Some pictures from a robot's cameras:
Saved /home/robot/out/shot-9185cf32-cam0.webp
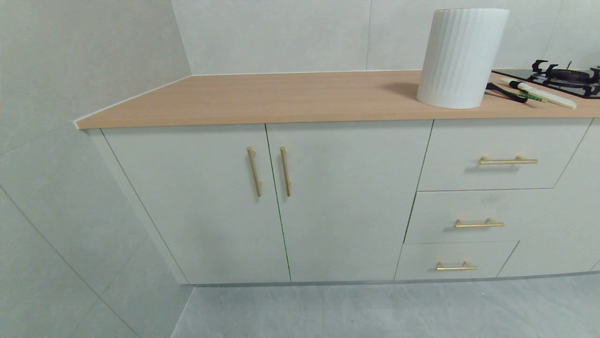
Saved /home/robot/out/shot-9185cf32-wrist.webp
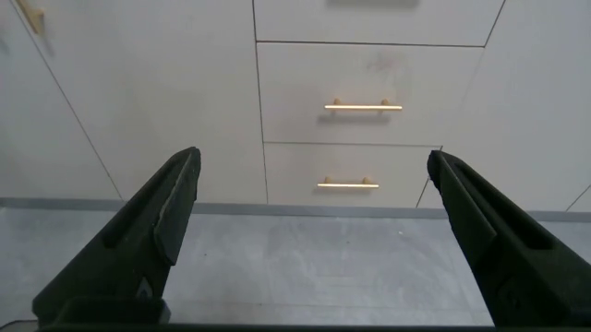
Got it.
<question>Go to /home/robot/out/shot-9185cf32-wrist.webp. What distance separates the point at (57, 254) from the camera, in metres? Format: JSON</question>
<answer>{"answer_m": 0.784}</answer>
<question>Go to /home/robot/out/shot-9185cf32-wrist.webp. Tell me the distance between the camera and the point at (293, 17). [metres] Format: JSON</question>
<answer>{"answer_m": 0.516}</answer>
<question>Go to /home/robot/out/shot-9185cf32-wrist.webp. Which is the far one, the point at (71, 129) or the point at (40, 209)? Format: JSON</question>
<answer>{"answer": "point at (40, 209)"}</answer>
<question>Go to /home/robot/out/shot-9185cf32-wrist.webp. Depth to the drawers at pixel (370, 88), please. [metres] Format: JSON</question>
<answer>{"answer_m": 0.608}</answer>
